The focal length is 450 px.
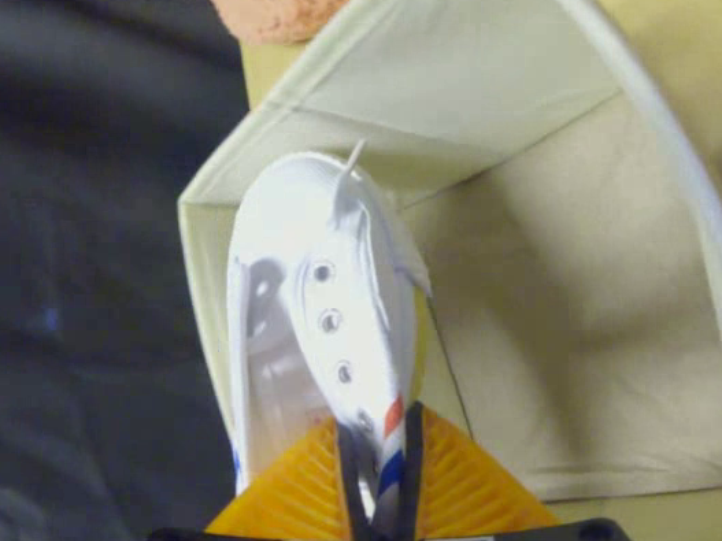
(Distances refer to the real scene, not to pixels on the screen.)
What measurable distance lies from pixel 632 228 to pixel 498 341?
0.417 feet

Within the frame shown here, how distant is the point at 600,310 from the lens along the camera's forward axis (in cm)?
23.2

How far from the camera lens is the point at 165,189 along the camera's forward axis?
1.770 feet

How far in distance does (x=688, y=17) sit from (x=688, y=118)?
0.077m

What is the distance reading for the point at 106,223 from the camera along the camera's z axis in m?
0.489

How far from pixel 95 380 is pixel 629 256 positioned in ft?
1.773

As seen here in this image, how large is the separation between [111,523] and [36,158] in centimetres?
52.0

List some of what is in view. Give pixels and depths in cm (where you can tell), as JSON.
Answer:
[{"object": "white shoe", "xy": [318, 286]}, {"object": "cream fabric storage box", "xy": [591, 312], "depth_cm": 23.7}]

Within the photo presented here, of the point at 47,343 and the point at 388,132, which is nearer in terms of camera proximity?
the point at 388,132

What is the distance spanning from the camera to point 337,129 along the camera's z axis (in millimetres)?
183

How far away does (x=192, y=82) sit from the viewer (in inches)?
22.09

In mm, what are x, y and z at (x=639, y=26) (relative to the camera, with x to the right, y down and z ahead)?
(169, -169, 195)

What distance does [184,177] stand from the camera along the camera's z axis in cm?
55.5

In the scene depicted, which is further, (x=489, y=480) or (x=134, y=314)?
(x=134, y=314)

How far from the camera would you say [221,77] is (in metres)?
0.587

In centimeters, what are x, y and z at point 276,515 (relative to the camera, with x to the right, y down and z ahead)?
(-2.1, 6.7, 9.1)

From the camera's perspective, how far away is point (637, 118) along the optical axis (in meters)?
0.193

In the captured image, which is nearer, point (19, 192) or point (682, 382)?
point (682, 382)
